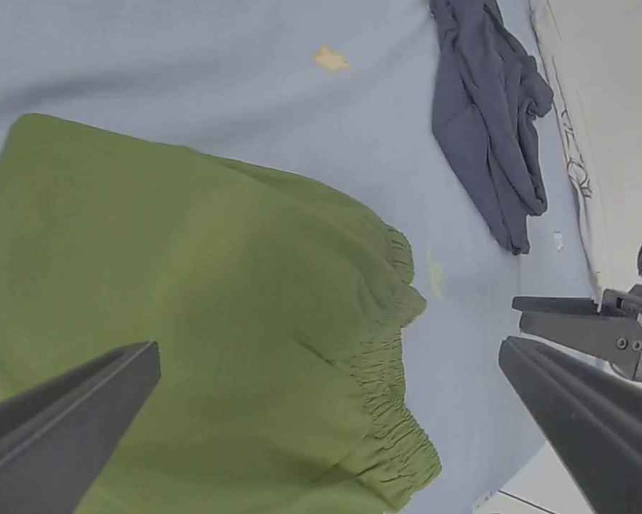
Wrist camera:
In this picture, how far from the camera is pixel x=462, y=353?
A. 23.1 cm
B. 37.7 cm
B
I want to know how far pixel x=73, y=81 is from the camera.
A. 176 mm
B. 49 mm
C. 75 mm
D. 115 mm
A
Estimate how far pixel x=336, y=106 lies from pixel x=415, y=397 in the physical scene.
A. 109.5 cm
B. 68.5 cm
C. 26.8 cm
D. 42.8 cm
C
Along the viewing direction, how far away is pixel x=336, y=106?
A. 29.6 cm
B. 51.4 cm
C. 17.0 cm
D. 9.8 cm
A
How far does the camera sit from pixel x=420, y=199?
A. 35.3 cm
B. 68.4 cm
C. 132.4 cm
A
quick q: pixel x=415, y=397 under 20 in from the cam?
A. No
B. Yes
B
